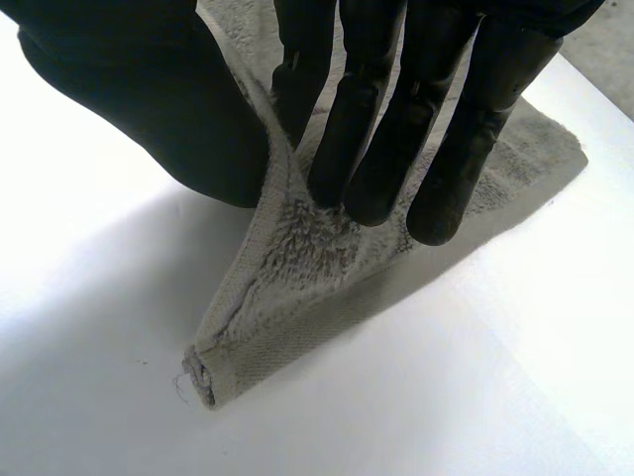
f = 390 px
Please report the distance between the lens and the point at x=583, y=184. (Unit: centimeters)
Approx. 43.5 cm.
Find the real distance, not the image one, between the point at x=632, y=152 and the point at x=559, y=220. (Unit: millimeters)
Approx. 222 mm.
